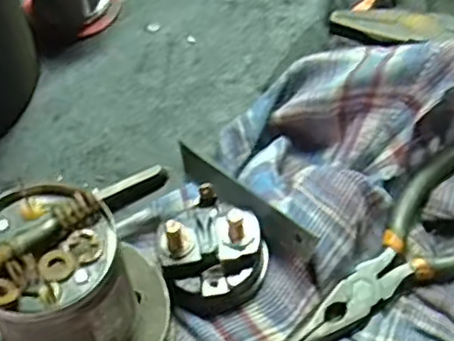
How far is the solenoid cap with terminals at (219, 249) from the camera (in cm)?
27.2
